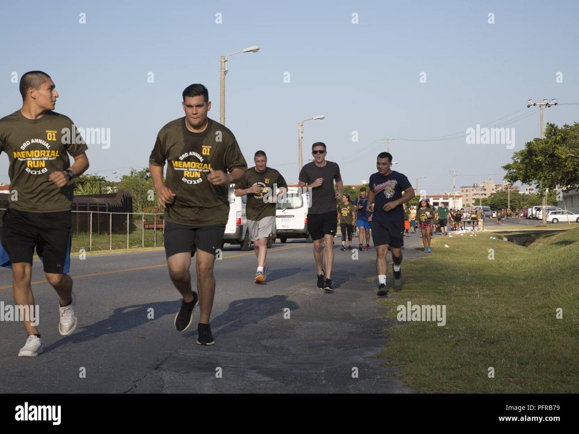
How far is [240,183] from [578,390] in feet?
24.4

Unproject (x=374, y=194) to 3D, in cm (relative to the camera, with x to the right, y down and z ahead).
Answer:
(128, -34, 1029)

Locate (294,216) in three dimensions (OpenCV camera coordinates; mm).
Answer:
(187, -26, 25735)

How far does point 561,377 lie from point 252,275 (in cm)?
823

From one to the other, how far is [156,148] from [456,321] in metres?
3.50

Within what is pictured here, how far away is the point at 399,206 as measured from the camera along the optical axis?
10.1 metres

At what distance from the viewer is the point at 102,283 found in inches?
417

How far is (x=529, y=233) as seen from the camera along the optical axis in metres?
44.5

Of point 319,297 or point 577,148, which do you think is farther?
point 577,148

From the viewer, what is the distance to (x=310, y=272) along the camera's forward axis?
13306 millimetres

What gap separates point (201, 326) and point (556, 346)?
294 centimetres

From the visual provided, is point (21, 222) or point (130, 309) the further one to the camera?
point (130, 309)

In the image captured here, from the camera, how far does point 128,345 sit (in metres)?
5.89

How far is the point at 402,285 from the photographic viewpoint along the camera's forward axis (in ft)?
35.6

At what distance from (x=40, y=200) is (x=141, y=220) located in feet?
150

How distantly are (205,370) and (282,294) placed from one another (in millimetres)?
4675

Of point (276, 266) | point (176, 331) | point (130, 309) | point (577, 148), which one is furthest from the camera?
point (577, 148)

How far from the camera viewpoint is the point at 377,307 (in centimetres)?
863

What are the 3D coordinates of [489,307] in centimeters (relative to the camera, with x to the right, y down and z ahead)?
(235, 106, 809)

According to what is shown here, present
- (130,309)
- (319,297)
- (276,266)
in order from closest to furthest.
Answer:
(130,309)
(319,297)
(276,266)

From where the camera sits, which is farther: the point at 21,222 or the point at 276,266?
the point at 276,266

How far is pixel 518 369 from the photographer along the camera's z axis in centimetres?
482
